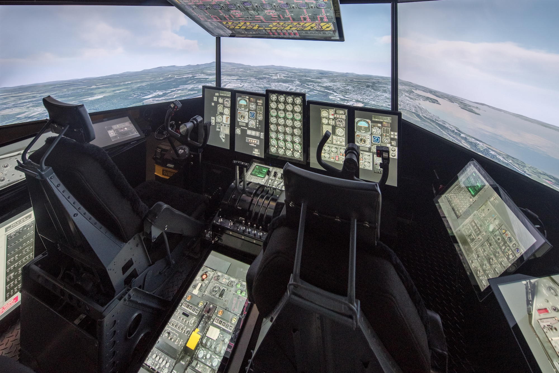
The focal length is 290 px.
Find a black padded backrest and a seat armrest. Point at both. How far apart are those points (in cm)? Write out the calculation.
Black padded backrest: at (95, 185), depth ≈ 117.5 cm
Seat armrest: at (170, 221), depth ≈ 153.9 cm
Gap in the image plane ≈ 25.1 cm
Depth gap = 153.9 - 117.5 = 36.4 cm
Straight-line distance = sqrt(gap in the image plane^2 + depth gap^2) = sqrt(25.1^2 + 36.4^2) = 44.2 cm
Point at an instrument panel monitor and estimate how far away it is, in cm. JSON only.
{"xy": [486, 227], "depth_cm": 112.5}
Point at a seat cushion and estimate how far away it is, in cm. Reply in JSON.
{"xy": [173, 198], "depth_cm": 189.1}
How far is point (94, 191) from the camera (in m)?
1.174
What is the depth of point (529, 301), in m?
0.914
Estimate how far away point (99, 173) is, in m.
1.185
